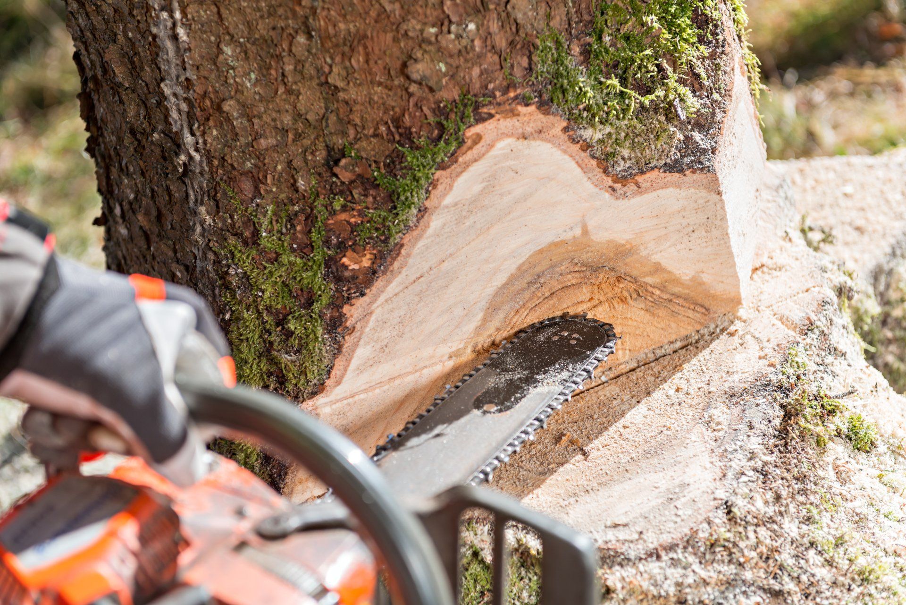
1. How long is the felling notch cut at its longest point? I need it in centimeters. Roughly is fine.
51
2. How far should the jaws open to grab the chainsaw chain? I need it in centimeters. Roughly is fine.
8
3. Does a 4 cm opening suffice to grasp the chainsaw guide bar across its width? (Y/N)
N.
